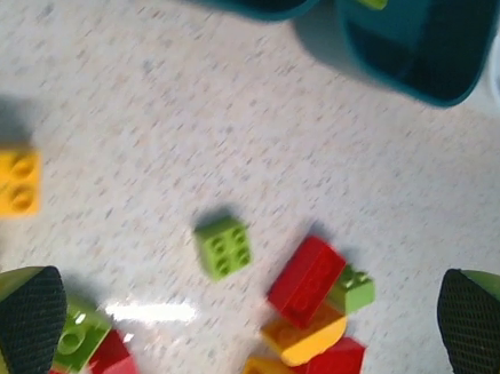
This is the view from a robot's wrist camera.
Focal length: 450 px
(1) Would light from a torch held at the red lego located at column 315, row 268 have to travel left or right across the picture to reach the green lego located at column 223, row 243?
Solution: Left
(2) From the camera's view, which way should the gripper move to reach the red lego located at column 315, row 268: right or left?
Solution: Right
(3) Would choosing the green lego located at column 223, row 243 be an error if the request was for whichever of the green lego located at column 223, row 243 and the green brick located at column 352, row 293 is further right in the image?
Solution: Yes
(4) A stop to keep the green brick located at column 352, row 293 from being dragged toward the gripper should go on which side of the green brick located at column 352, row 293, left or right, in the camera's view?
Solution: Left
